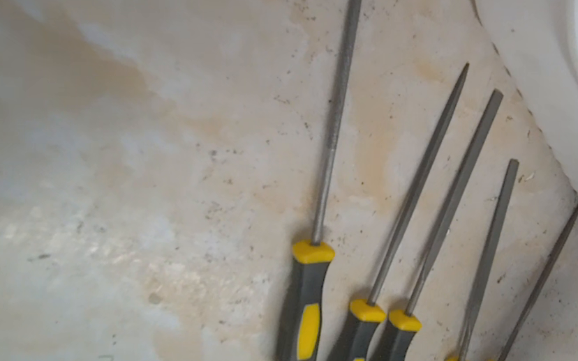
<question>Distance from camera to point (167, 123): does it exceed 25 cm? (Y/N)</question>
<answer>N</answer>
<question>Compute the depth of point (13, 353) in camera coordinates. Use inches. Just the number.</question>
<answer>6.7</answer>
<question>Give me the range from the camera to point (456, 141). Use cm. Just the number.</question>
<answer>21.9</answer>
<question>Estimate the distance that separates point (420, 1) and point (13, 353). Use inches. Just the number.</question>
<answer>7.2</answer>
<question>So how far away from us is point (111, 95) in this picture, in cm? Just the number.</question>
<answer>15.2</answer>
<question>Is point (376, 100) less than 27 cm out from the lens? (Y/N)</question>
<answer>Y</answer>
